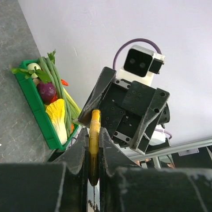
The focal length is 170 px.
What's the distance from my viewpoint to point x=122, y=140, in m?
about 0.261m
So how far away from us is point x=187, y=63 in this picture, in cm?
about 85.2cm
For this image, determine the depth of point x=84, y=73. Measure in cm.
about 90.5cm
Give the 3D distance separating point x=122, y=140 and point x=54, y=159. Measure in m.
about 0.193m
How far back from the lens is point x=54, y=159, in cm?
about 7.6cm
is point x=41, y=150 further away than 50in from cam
no
